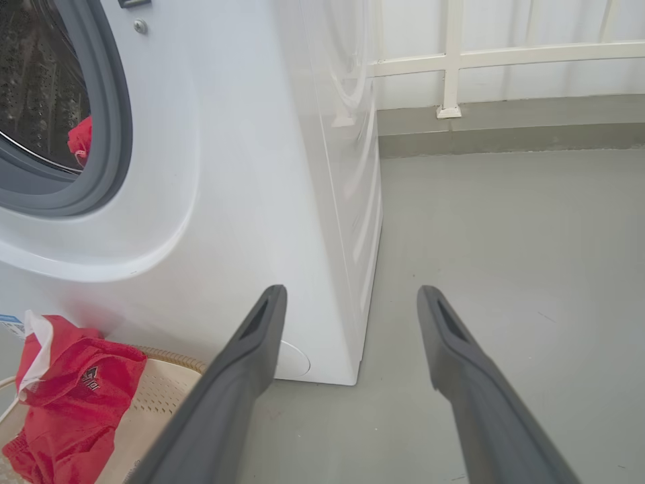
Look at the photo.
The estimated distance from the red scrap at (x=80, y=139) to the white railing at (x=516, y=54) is 105 centimetres.
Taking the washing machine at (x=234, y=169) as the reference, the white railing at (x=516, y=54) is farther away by 66 centimetres.
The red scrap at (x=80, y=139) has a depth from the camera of 34 centimetres.
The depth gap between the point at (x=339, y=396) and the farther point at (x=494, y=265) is 15 centimetres.
